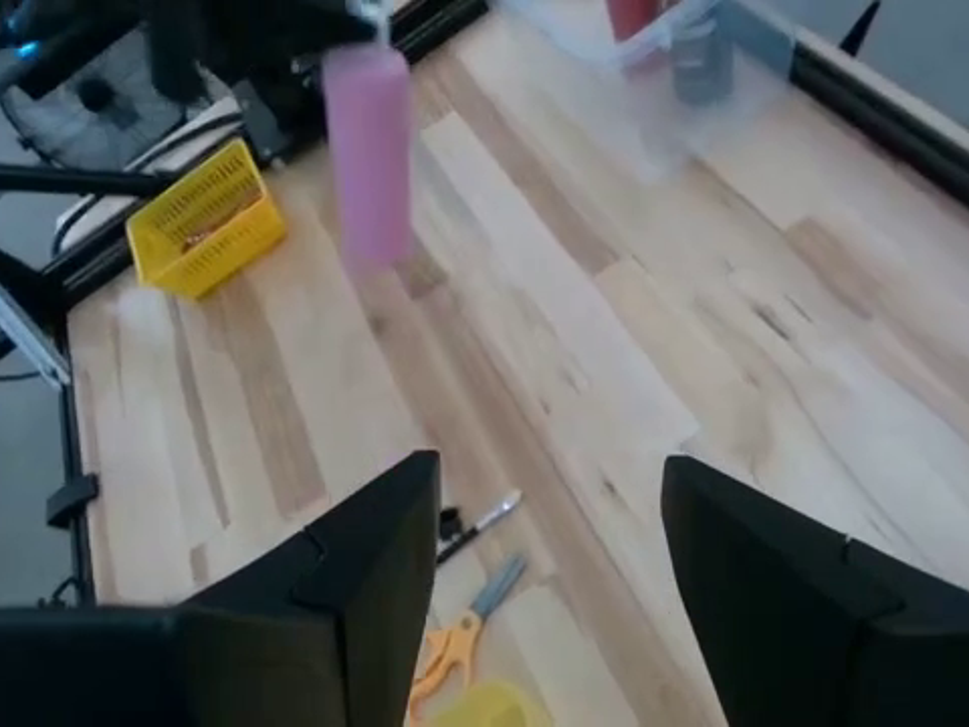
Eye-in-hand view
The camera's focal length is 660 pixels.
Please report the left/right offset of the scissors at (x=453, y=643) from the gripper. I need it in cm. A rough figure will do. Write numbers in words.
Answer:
four centimetres to the left
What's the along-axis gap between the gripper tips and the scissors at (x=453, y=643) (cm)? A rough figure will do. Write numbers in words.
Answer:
twenty-four centimetres
